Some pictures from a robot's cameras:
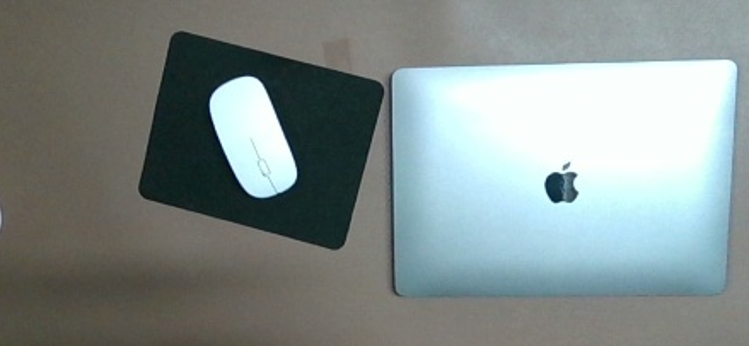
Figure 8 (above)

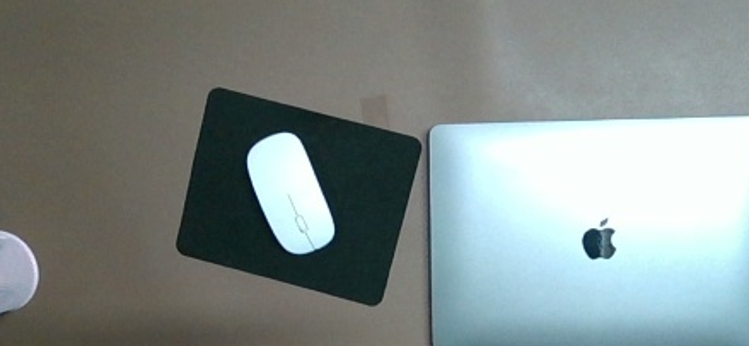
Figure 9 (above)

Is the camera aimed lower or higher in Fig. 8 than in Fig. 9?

lower

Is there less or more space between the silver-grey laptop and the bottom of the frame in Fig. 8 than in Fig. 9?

more

